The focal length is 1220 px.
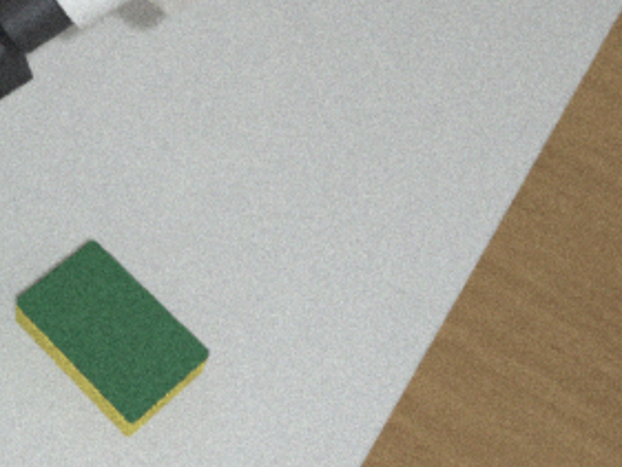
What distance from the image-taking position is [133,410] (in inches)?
30.75

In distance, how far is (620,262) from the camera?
6.494ft

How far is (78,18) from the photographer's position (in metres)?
0.740

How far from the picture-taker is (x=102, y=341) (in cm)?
79.9

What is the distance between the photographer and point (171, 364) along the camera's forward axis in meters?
0.803
